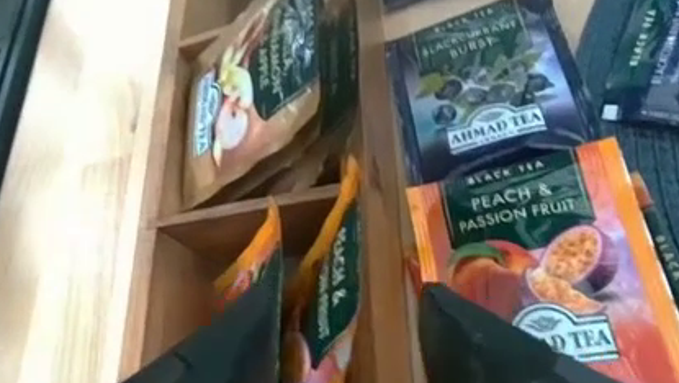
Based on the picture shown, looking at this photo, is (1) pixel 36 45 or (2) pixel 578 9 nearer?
(2) pixel 578 9

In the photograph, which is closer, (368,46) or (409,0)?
(368,46)

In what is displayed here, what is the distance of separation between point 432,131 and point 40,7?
0.998ft

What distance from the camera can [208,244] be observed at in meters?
0.177

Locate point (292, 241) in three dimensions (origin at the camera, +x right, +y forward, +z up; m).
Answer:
(-0.015, 0.167, -0.016)

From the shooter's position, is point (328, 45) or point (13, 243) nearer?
point (328, 45)

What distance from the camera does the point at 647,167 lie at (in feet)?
0.578

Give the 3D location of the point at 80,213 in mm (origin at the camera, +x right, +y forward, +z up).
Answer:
(-128, 253, -11)

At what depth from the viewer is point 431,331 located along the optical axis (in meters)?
0.096

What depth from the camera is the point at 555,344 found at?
0.149m

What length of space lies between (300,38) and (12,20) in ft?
1.011

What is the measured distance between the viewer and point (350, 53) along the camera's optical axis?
0.151m

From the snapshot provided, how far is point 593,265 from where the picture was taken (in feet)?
0.512

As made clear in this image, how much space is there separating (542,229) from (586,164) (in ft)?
0.082

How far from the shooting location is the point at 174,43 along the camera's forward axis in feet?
0.684

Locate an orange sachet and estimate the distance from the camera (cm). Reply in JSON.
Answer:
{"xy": [557, 267], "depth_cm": 15.9}

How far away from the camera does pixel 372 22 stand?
216 mm
